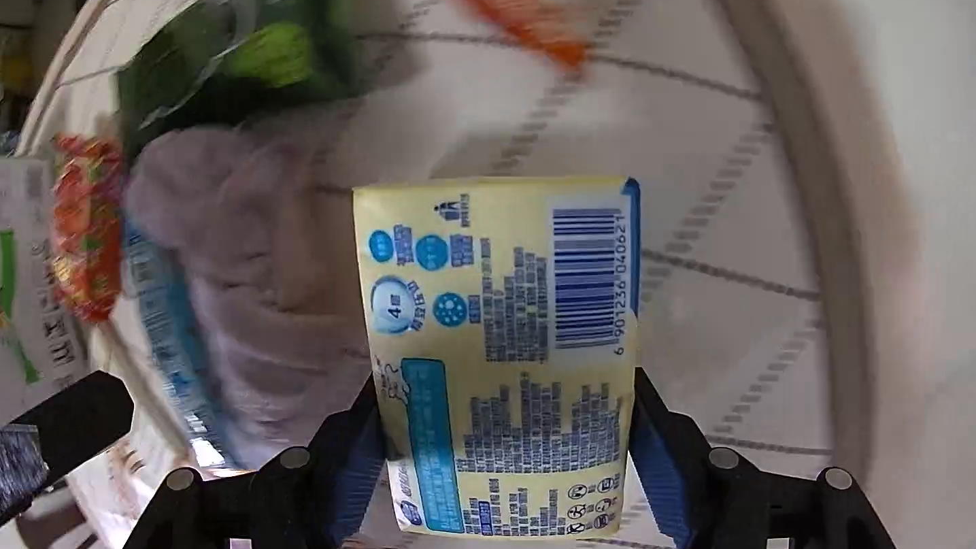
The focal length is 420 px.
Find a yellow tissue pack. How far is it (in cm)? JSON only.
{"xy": [501, 291], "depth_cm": 8.4}
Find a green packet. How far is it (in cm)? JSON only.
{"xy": [266, 42], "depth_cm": 11.7}
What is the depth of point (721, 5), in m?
0.11
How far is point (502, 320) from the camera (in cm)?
8.5
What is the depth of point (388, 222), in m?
0.08
